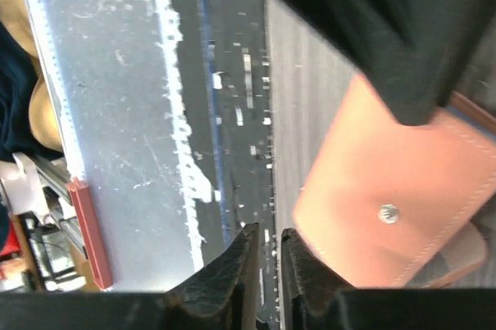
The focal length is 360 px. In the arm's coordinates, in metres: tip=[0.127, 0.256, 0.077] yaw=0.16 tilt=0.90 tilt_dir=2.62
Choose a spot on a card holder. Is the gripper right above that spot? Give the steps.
Card holder: at (402, 180)
Spot straight below the gripper: (335, 204)
Gap right in the picture ≈ 0.035 m
Gap up in the picture ≈ 0.022 m
Picture right, in the arm's axes = (cos(yaw), sin(yaw)) = (cos(0.16), sin(0.16)) = (0.987, 0.159)
Picture up, in the arm's axes = (-sin(yaw), cos(yaw)) = (-0.159, 0.987)
Move = gap right × picture right + gap up × picture up = 0.035 × (0.987, 0.159) + 0.022 × (-0.159, 0.987) = (0.031, 0.027) m
Goal = tip + move = (0.127, 0.256) + (0.031, 0.027) = (0.158, 0.283) m
Distance to move = √(0.031² + 0.027²) = 0.041 m
Lined up (within 0.02 m)? 0.041 ≥ 0.02, so no
